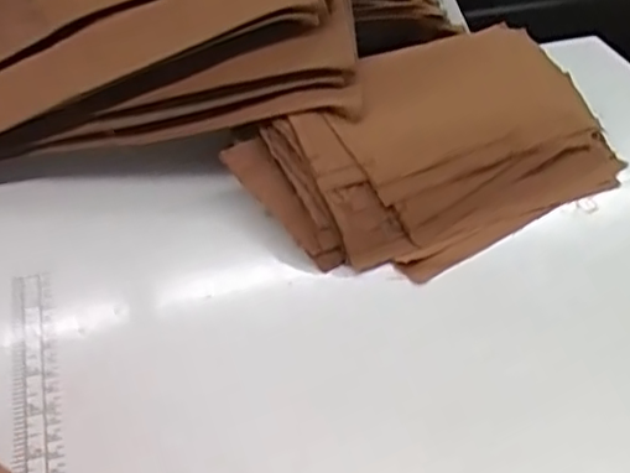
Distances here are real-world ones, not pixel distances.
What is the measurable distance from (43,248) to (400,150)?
0.233 metres

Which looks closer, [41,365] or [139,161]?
[41,365]

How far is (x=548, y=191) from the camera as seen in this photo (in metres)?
0.501

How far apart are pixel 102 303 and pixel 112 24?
0.191 meters

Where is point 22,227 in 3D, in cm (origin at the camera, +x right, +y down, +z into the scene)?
(-18.5, -0.6, 48.6)

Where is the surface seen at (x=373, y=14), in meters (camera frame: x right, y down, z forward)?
(0.044, -0.169, 0.570)

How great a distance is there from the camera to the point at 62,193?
51.0 cm

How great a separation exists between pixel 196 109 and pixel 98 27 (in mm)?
93

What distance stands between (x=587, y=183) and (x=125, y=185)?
0.314 m

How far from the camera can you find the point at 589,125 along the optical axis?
532 mm

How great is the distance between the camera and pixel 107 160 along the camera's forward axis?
0.512m

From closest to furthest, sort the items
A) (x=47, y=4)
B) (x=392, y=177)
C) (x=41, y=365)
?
(x=41, y=365), (x=392, y=177), (x=47, y=4)

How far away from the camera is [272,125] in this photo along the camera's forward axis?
0.492 metres

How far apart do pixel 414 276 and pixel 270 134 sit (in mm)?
132

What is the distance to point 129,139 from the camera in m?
0.504

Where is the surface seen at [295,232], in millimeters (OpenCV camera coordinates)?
(-12, -3, 466)

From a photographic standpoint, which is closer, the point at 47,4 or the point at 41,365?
the point at 41,365

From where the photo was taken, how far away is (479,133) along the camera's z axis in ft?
1.623

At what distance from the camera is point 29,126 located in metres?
0.495

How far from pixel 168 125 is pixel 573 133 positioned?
0.278 meters

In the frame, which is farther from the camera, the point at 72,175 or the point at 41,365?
the point at 72,175

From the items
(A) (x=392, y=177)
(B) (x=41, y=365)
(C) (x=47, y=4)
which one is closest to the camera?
(B) (x=41, y=365)

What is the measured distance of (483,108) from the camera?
19.82 inches
